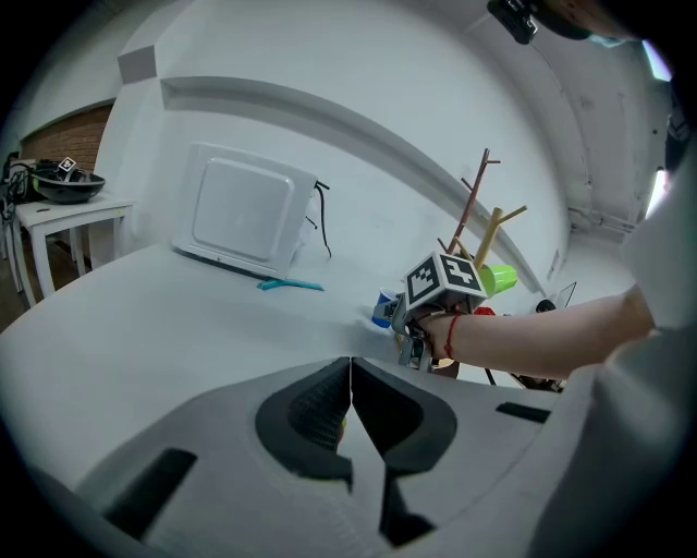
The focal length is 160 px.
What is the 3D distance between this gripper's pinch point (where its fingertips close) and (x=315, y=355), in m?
0.139

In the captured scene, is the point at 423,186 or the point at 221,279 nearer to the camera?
the point at 221,279

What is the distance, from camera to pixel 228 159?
0.240 metres

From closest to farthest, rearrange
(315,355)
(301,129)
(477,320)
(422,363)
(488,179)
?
(477,320), (422,363), (315,355), (301,129), (488,179)

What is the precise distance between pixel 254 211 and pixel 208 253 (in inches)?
5.59

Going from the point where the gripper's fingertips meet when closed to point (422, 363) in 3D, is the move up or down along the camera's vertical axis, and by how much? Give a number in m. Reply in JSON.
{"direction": "down", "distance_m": 0.059}

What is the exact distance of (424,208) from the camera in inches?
39.66

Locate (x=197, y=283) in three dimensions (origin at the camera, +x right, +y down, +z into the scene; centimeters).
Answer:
(-27.7, 1.1, 24.2)

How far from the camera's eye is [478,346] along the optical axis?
0.450 feet

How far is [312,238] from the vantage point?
0.915 m

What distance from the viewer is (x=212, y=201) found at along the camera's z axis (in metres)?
0.261

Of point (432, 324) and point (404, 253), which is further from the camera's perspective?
point (404, 253)

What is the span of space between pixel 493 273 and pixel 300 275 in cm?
47.4

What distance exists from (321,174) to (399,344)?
88.7 centimetres

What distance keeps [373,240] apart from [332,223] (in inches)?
10.63

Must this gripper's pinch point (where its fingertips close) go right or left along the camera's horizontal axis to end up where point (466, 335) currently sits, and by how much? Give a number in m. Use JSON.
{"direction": "right", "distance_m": 0.123}

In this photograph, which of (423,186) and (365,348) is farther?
(423,186)

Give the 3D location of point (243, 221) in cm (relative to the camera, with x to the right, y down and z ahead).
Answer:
(-21.2, -11.4, 29.3)

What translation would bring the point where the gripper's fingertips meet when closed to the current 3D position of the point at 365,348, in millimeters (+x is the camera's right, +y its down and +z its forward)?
(24, 74, 173)

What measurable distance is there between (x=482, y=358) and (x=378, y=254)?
942 mm

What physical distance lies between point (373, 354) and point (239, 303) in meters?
0.250

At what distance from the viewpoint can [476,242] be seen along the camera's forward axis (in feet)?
4.008

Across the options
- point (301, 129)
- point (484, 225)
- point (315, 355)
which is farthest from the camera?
point (484, 225)

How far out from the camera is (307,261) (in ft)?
2.089

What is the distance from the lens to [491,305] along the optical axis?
1.661 m

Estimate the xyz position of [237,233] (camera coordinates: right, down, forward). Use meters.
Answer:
(-0.228, -0.092, 0.299)

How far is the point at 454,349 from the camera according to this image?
0.162 meters
